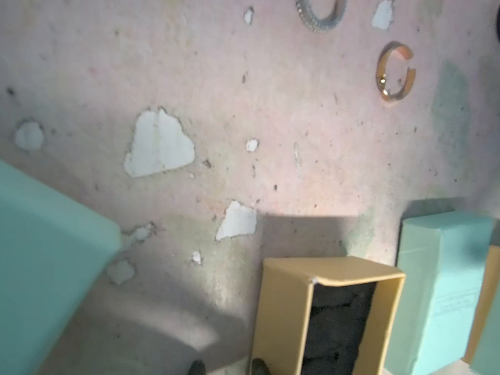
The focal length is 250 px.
The gripper tips — how far from the tan box at (292, 276) in mm? A rough figure will do. Just the number.
41
